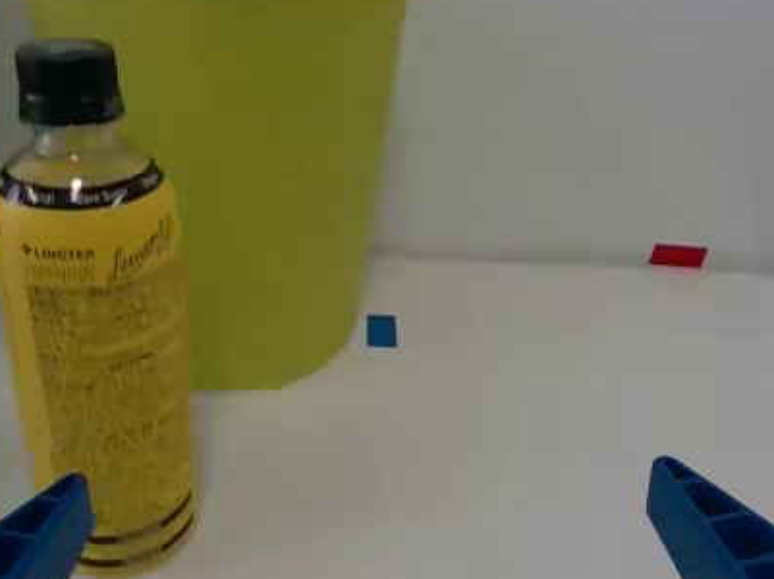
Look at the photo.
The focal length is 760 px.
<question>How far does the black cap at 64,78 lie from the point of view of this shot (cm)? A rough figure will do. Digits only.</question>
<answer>23</answer>
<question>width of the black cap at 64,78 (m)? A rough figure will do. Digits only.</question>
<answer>0.03</answer>
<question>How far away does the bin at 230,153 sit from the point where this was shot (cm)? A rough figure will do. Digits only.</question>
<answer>35</answer>
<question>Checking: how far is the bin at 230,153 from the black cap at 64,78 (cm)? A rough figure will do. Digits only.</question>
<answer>12</answer>
